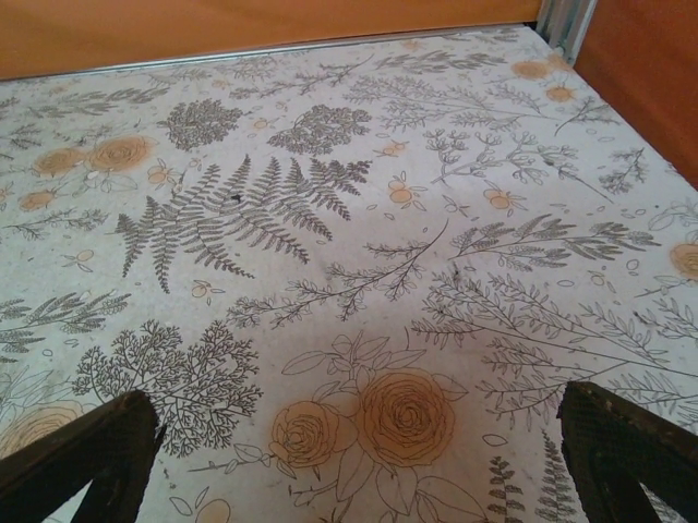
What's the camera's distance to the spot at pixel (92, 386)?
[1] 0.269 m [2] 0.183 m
2
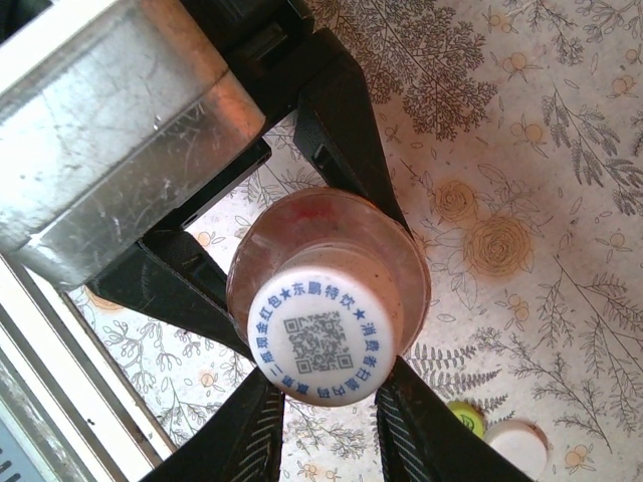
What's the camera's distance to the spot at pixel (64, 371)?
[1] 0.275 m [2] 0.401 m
1
